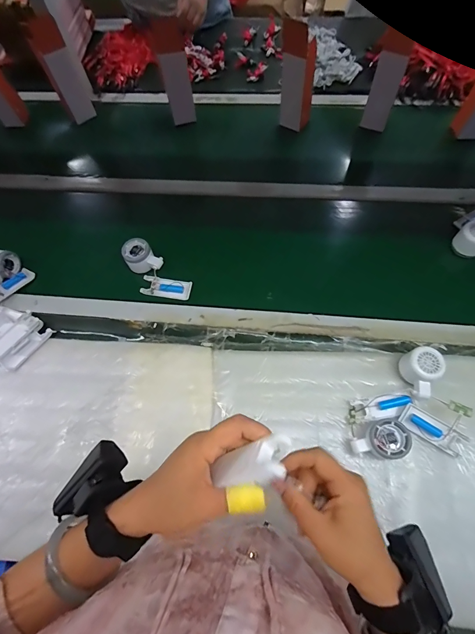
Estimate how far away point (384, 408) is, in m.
0.54
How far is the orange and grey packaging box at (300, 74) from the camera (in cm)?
78.3
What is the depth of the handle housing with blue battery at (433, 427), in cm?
52.9
